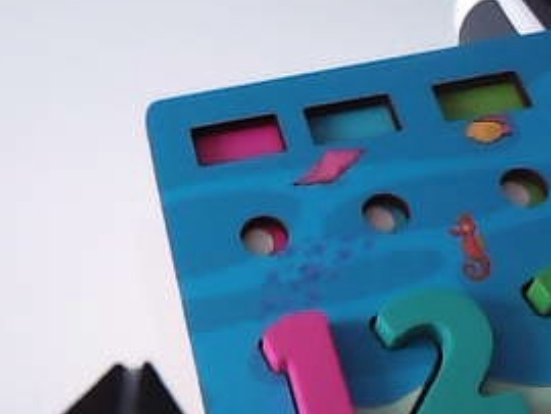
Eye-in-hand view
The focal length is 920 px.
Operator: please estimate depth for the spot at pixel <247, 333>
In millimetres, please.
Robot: I'd estimate 210 mm.
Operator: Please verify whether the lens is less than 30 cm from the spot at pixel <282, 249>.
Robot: Yep
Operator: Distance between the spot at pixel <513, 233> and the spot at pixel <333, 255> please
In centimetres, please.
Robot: Roughly 4.4 cm.
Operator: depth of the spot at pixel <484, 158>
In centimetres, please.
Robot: The camera is 24.2 cm from the spot at pixel <484, 158>.
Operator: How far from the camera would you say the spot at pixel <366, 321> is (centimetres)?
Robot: It's about 21.4 cm away.
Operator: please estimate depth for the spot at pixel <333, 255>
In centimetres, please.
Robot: 22.2 cm, roughly.
